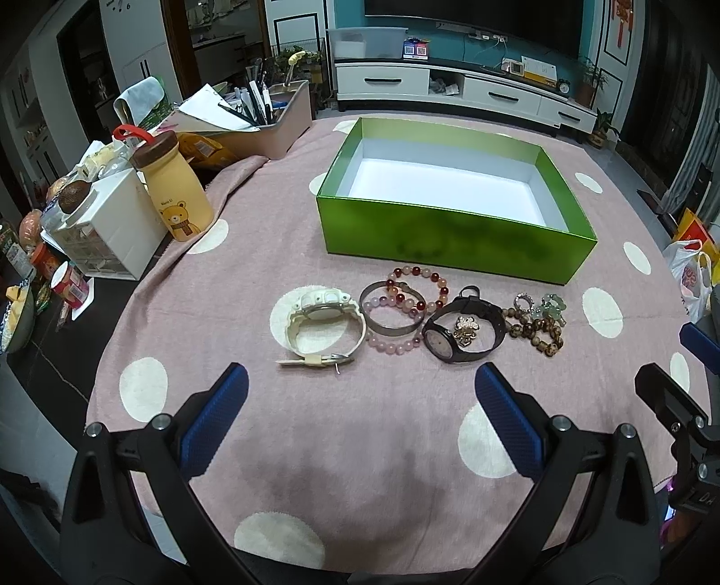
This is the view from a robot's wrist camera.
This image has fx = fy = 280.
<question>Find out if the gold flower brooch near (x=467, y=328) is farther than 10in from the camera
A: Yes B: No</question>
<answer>B: No</answer>
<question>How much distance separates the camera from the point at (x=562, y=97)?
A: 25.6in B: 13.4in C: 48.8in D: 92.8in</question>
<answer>C: 48.8in</answer>
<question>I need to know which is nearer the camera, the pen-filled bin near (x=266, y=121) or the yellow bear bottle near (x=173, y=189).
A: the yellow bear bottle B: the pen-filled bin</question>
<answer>A: the yellow bear bottle</answer>
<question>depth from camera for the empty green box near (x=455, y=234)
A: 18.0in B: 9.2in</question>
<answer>B: 9.2in</answer>
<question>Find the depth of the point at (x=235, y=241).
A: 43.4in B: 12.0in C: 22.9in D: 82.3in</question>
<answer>B: 12.0in</answer>
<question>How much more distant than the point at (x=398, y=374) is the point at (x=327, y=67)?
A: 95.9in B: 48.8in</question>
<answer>B: 48.8in</answer>
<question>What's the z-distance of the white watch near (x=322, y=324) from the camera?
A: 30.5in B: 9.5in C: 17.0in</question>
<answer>B: 9.5in</answer>
